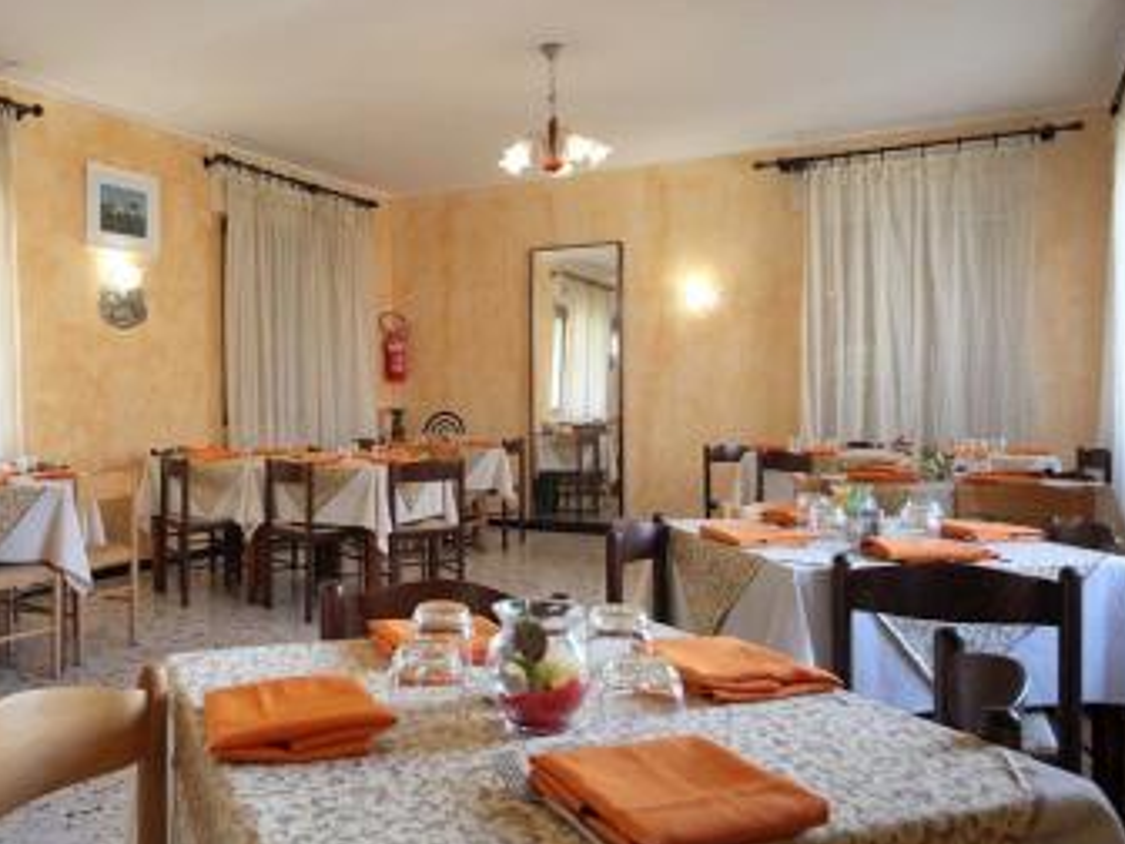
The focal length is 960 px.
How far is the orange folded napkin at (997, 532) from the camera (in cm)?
259.6
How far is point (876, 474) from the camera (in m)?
4.02
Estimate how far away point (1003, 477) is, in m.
4.12
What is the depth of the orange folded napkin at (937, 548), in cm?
235.6
